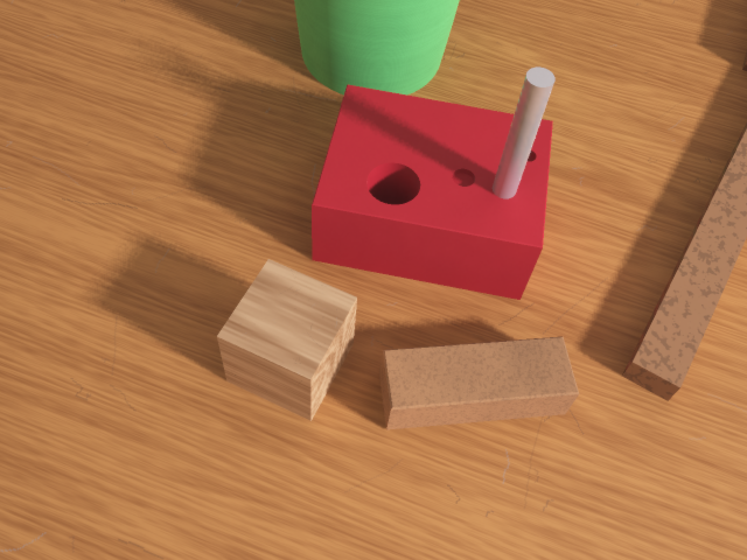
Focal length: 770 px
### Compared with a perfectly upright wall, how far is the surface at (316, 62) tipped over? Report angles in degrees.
6 degrees

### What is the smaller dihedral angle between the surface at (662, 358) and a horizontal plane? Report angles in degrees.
0 degrees

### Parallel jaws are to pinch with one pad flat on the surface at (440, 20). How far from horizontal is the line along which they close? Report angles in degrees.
5 degrees

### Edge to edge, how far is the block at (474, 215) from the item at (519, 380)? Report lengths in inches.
1.2 inches

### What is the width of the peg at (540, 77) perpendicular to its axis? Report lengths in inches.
0.4 inches

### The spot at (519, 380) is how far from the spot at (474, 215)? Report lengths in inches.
2.9 inches

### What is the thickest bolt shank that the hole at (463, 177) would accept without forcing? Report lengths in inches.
0.4 inches

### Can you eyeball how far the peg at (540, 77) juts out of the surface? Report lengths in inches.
2.6 inches

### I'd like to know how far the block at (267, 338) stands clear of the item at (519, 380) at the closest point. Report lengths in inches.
0.6 inches

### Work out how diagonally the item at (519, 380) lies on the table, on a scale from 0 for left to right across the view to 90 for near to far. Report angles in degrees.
7 degrees

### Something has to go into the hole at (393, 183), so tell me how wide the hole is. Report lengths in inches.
0.9 inches

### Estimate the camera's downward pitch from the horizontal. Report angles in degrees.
57 degrees

